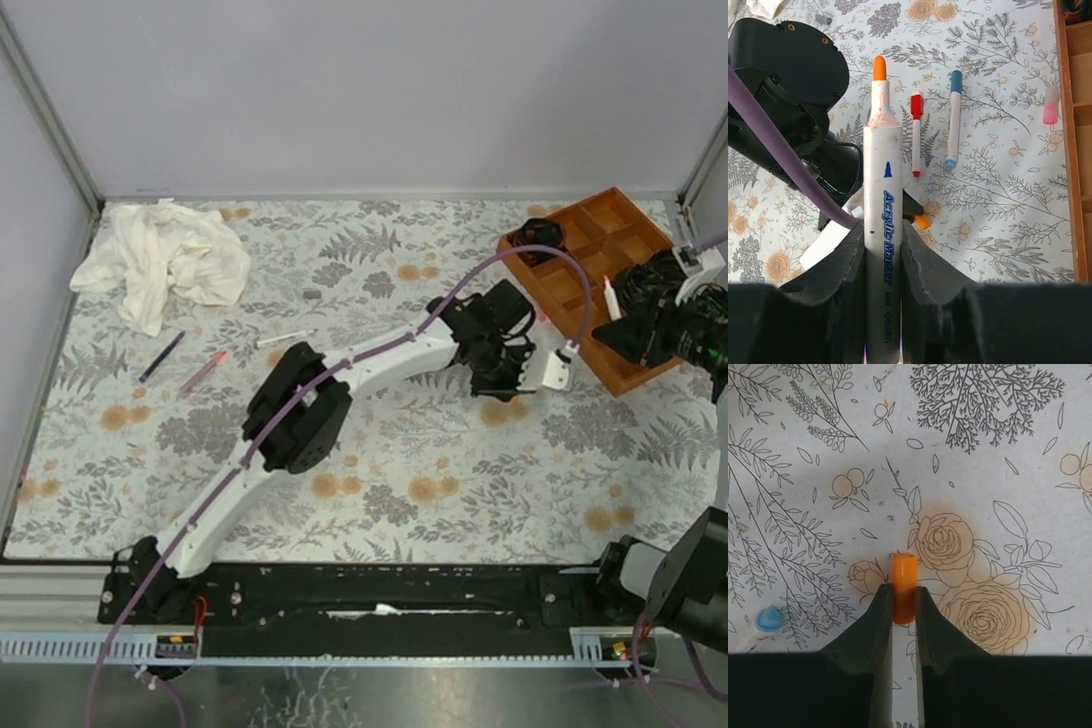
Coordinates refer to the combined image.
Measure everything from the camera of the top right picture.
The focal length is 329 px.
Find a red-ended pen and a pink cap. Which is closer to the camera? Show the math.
Red-ended pen: pixel (917, 136), depth ≈ 39.6 cm
Pink cap: pixel (1051, 105), depth ≈ 33.7 cm
Depths: 33.7 < 39.6
Closer: pink cap
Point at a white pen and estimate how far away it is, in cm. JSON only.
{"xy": [882, 175], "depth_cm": 10.1}
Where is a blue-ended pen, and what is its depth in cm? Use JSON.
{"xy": [953, 117], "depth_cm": 37.7}
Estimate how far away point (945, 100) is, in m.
0.402
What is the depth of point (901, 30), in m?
0.468
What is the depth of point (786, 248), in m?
0.447
